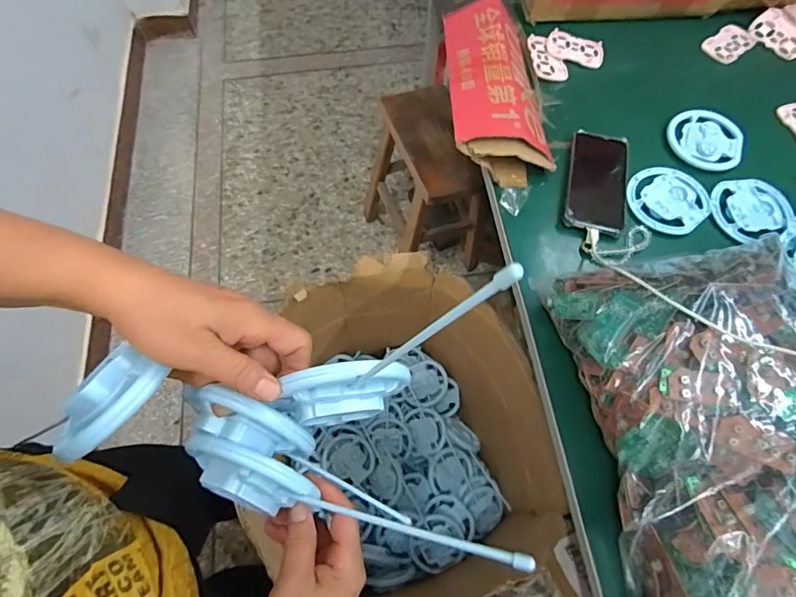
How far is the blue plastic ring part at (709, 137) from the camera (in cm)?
67.8
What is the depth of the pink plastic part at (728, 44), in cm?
77.7
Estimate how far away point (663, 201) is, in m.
0.63
